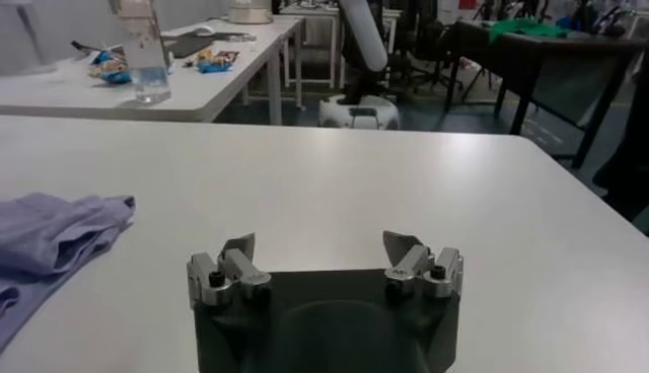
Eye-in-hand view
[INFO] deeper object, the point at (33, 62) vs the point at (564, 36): the point at (564, 36)
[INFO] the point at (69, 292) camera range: 28 centimeters
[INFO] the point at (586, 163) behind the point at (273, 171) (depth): 176 centimeters
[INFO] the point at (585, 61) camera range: 202 centimeters
